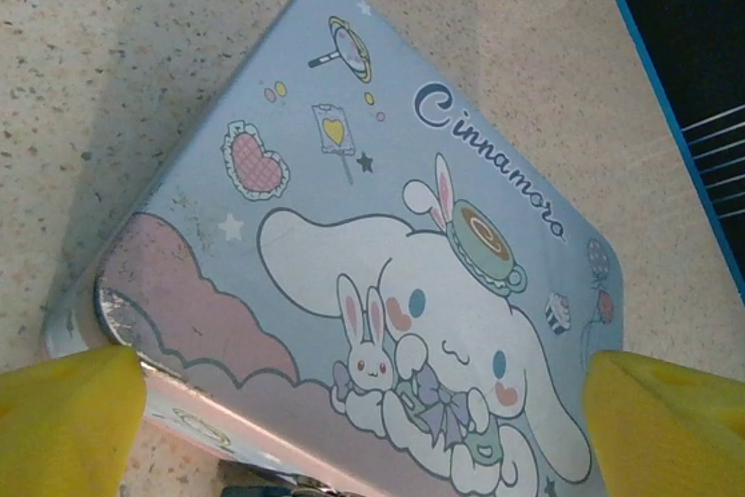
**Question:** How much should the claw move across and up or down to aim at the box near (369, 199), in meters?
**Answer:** right 0.001 meters, up 0.007 meters

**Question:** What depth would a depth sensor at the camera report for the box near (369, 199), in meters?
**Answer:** about 0.136 meters

